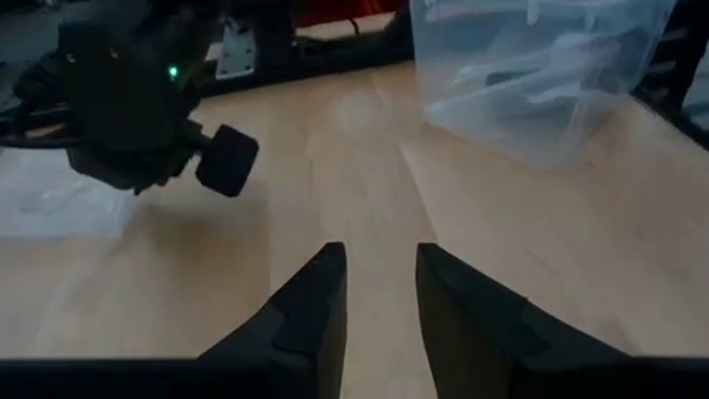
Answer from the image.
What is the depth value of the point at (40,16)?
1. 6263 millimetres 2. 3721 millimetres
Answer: 2
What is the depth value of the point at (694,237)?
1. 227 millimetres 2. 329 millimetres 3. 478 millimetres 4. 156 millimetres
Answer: 2
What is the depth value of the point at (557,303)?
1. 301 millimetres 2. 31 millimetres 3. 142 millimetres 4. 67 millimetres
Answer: 1
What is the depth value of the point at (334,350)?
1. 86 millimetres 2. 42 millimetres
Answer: 1
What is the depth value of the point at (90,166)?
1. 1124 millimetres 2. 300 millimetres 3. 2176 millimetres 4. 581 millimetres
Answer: 2
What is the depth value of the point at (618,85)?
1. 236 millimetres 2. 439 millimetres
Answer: 2
